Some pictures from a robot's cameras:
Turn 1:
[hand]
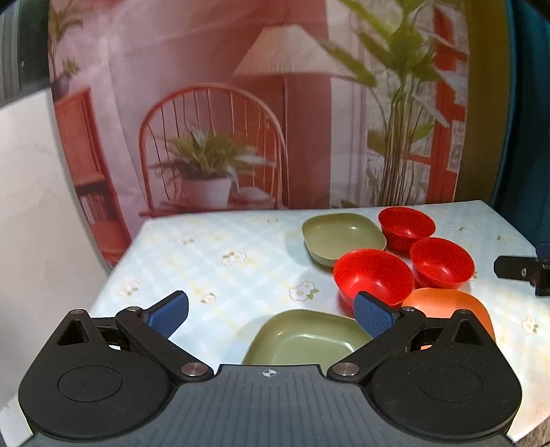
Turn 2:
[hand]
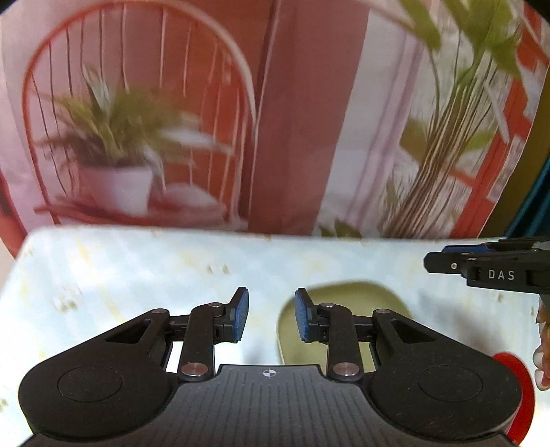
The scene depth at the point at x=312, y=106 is 0.294 m.
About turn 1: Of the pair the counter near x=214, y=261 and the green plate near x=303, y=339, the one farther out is the counter.
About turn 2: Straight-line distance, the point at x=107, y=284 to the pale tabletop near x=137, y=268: 0.044 m.
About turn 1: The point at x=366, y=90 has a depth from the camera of 0.515 m.
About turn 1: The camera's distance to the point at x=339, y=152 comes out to 0.614 m.
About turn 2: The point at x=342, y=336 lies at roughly 0.076 m from the camera.
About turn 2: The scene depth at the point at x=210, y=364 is 0.062 m.
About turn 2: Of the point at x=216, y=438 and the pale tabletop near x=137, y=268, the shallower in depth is the point at x=216, y=438.
